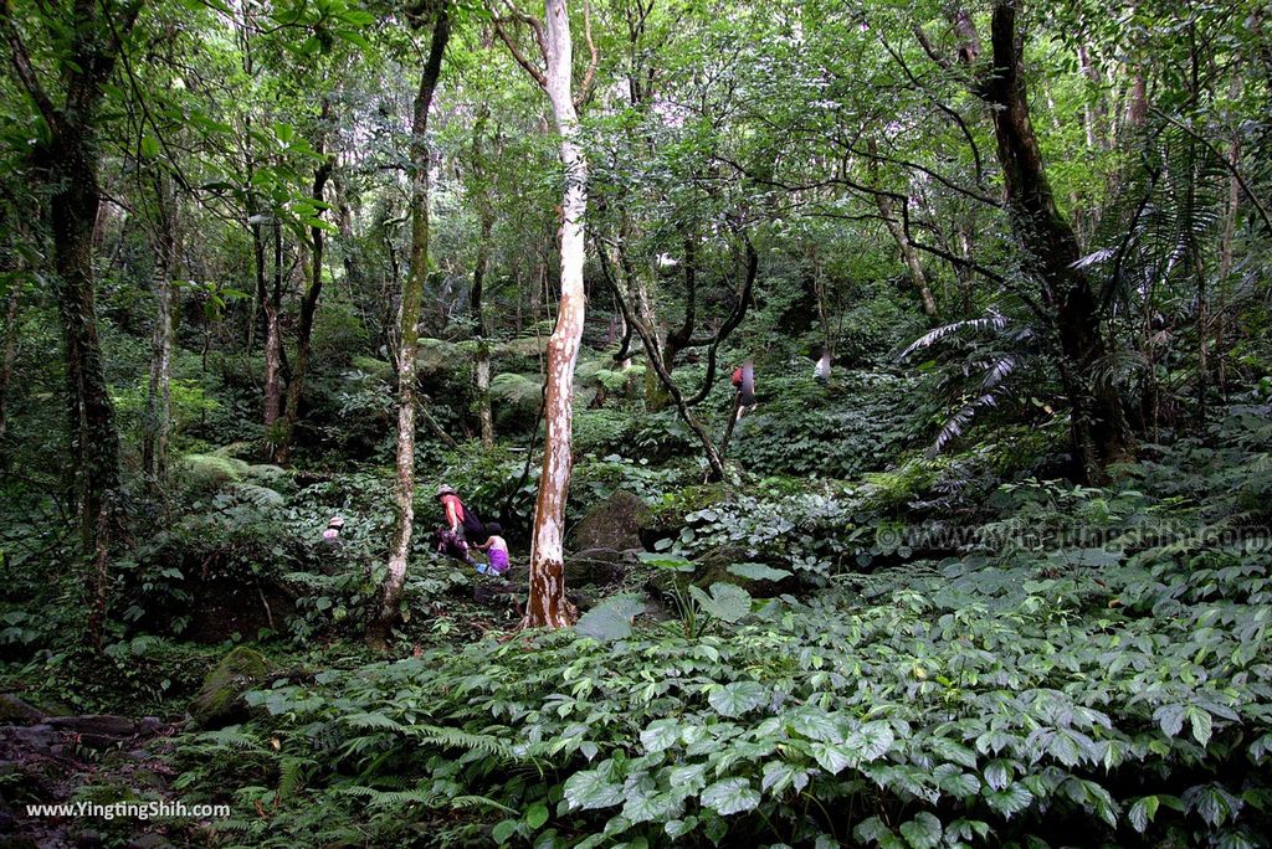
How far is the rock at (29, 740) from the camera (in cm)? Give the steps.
Endpoints: (0, 741), (58, 738)
True size ≈ 36.3 cm
Size in pixels = √((58 - 0)² + (741 - 738)²) = 58 px
Focal length ≈ 660 px
Depth = focal length · true size / size in pixels = 660 · 36.3 / 58 = 413.1 cm
